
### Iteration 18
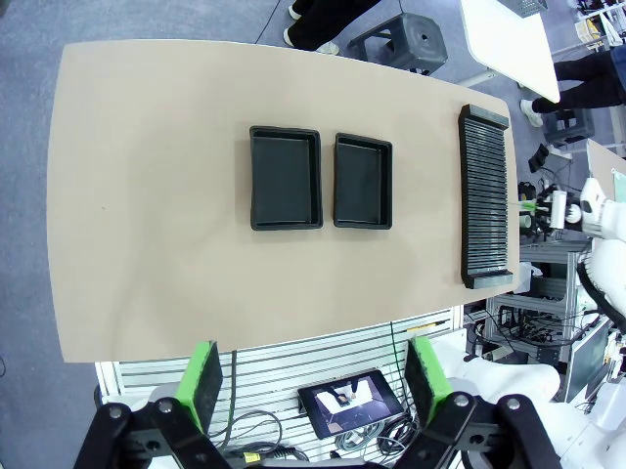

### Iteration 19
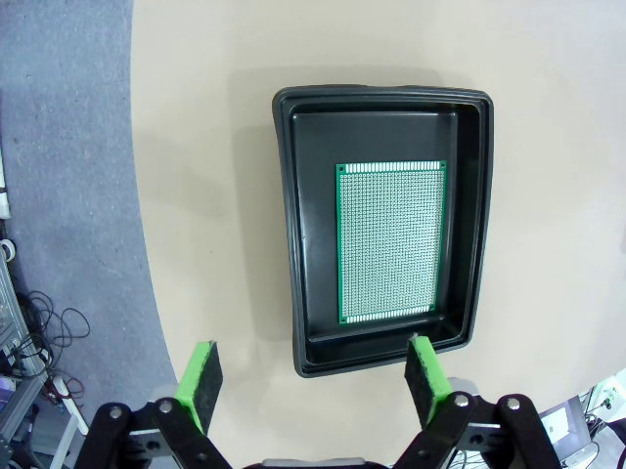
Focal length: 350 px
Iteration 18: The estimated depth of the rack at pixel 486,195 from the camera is 87 centimeters.
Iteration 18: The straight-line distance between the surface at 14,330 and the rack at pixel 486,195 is 183 centimeters.
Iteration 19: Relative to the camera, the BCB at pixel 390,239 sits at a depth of 24 centimeters.
